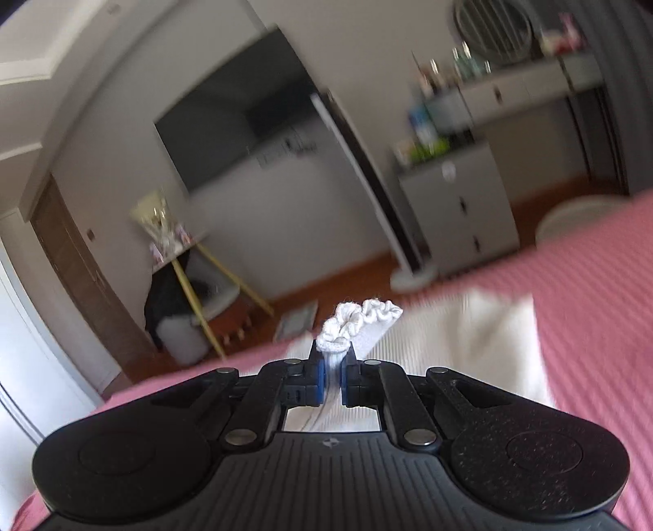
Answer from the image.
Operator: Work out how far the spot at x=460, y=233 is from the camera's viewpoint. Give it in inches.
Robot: 45.6 in
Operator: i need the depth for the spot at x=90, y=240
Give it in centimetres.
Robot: 193.5 cm
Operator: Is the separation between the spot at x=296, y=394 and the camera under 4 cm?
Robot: Nope
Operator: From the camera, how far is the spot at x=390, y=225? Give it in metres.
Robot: 1.366 m
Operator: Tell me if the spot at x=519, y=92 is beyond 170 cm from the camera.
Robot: Nope
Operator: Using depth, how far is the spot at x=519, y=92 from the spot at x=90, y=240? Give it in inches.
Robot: 116.3 in
